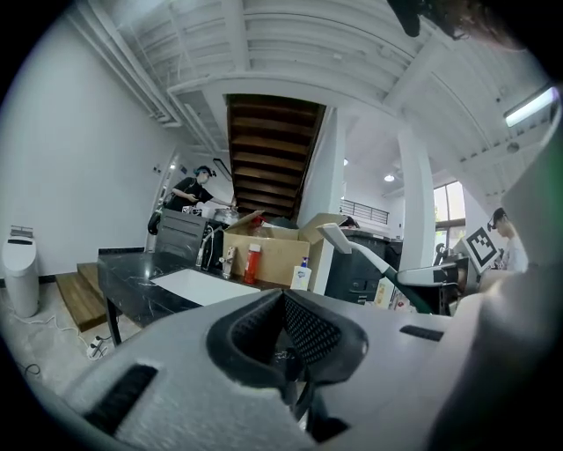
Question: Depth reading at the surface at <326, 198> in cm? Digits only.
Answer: 116

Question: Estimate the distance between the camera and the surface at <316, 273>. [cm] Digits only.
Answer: 101

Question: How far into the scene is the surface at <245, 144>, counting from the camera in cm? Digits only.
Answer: 183

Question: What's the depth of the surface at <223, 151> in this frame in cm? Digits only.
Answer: 259

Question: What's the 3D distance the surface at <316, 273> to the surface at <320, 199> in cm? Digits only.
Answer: 76

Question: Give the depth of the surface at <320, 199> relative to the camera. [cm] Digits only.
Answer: 136

